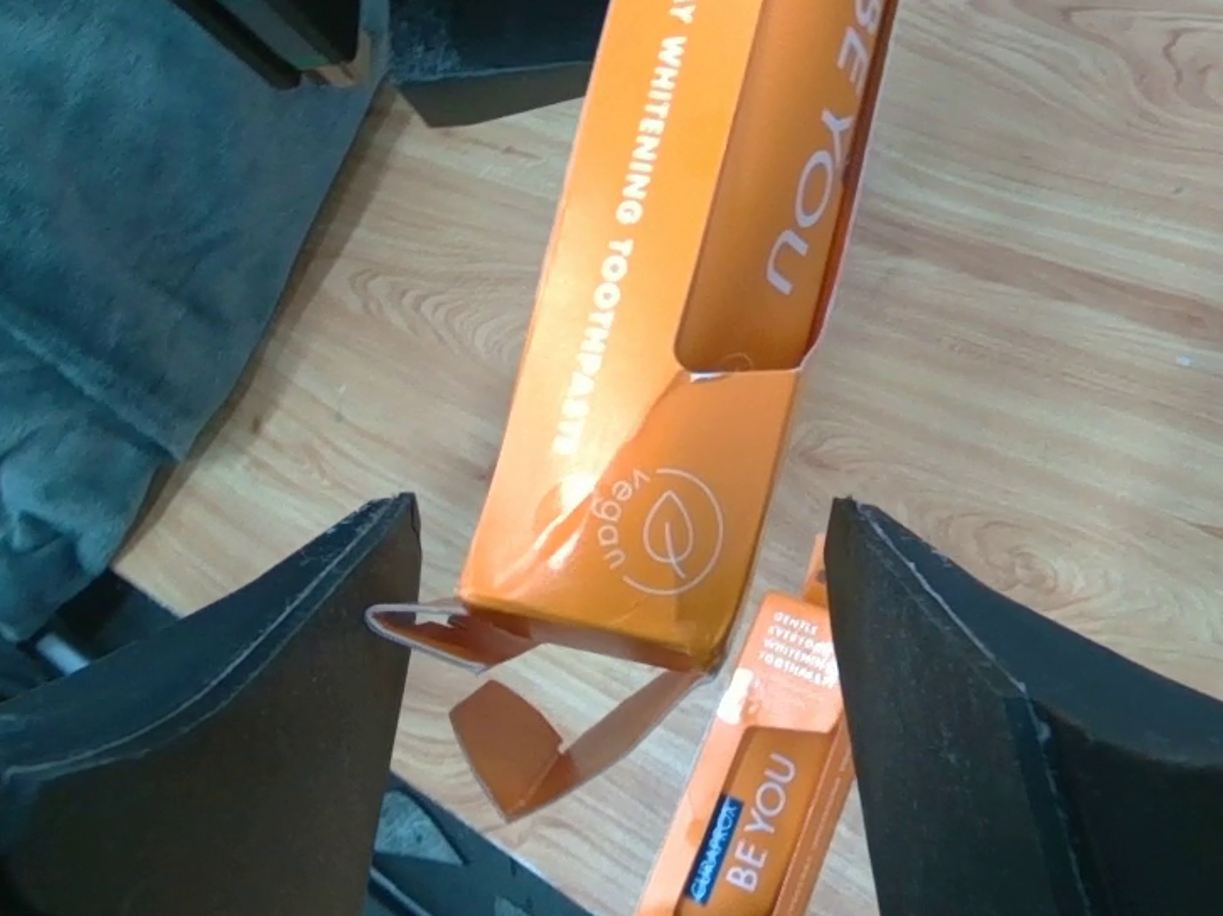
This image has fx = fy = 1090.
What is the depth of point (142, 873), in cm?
6.7
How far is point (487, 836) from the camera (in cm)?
38.1
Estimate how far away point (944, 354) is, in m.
0.39
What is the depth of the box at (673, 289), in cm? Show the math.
True size ≈ 3.3 cm
Opposite edges: (550, 243), (813, 343)
Apparent size = √((813 - 550)² + (343 - 243)²) = 281 px
Distance from the camera = focal length × true size / apparent size = 1090 × 3.3 / 281 = 12.8 cm
